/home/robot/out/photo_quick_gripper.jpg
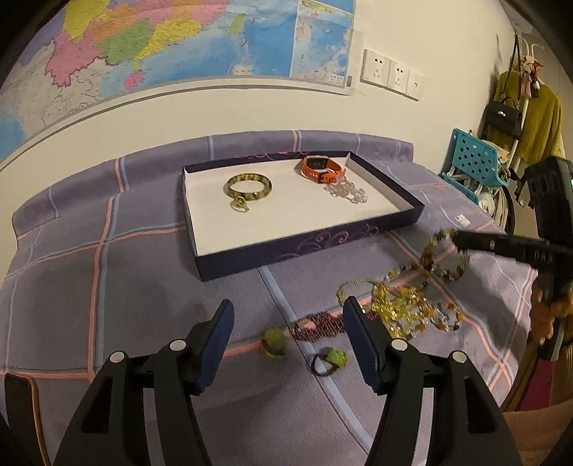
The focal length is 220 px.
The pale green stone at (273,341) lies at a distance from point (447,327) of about 167mm.
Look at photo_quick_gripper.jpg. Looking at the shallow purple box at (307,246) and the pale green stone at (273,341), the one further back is the shallow purple box.
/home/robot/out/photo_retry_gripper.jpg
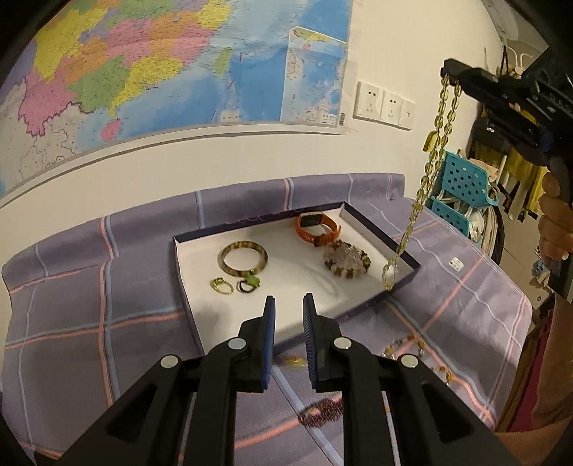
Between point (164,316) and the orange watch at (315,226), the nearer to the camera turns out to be point (164,316).
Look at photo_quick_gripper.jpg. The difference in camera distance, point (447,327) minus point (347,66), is -177mm.
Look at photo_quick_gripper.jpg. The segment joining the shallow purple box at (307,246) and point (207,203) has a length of 142mm.
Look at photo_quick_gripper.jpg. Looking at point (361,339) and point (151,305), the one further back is point (151,305).
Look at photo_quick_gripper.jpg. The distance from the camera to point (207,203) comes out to 260mm.
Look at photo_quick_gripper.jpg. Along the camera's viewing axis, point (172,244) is 207mm out.
